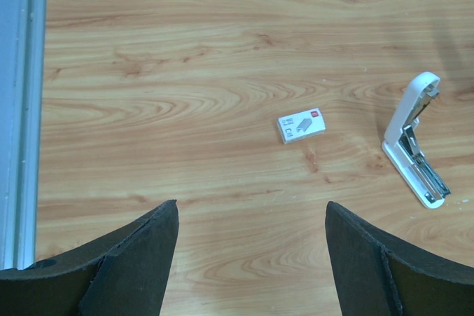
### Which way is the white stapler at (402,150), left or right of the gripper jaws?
Right.

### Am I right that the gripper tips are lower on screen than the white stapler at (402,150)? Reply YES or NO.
YES.

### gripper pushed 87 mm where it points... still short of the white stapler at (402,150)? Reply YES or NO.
YES.

